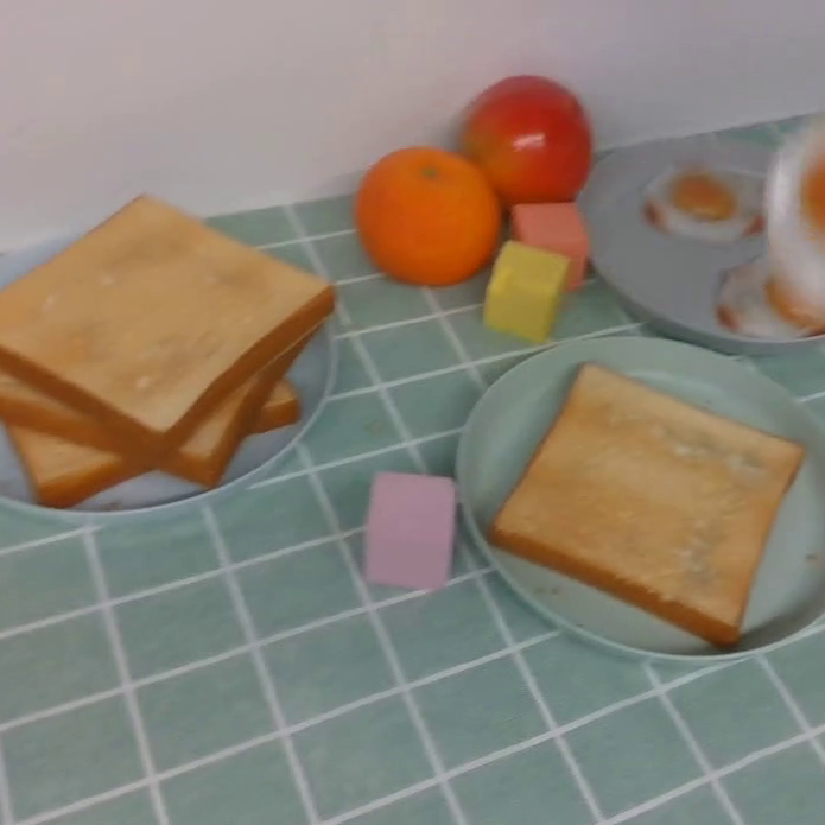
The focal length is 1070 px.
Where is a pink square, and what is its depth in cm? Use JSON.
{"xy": [412, 500], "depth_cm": 44.9}
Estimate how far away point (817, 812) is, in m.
0.430
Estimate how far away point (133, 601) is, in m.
0.456
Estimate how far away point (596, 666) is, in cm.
46.1
